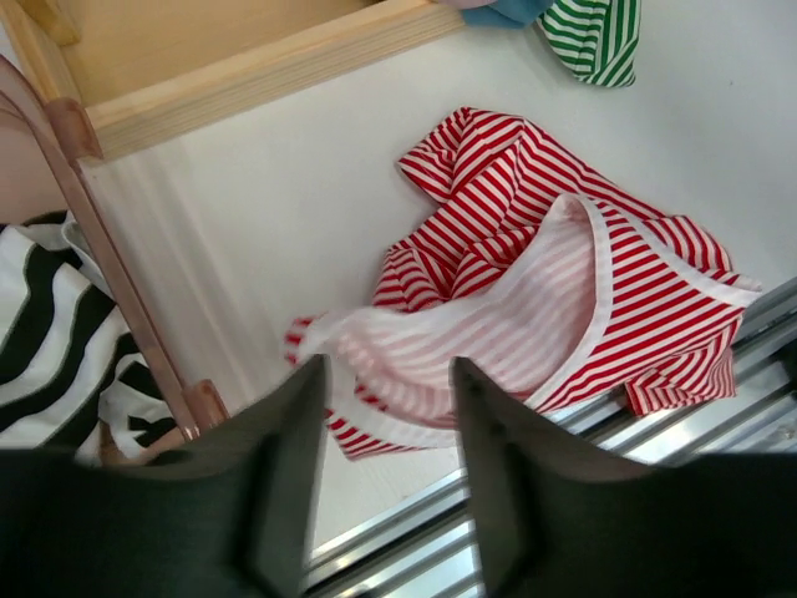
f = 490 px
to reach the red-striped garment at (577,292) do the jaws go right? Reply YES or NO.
YES
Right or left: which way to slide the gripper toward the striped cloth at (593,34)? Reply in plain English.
Looks like right.
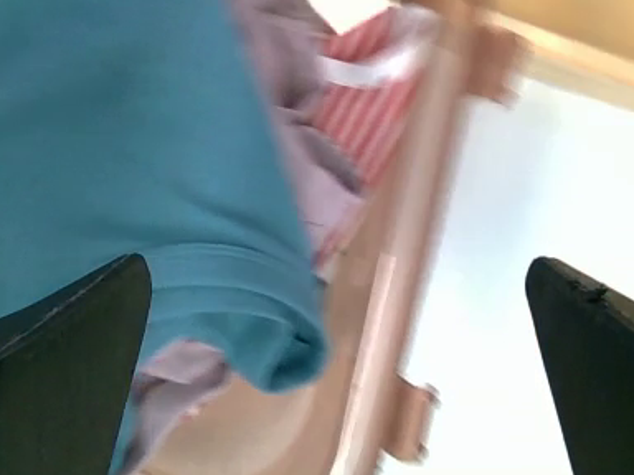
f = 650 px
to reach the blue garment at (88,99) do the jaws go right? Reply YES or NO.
NO
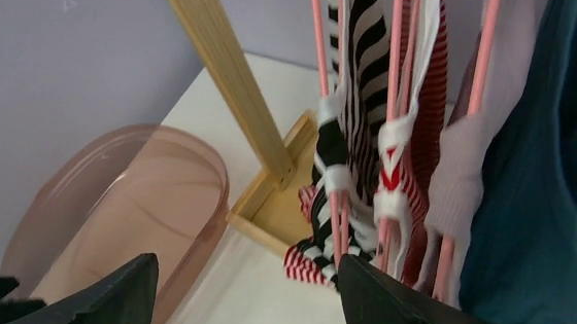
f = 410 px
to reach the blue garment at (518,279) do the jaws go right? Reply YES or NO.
YES
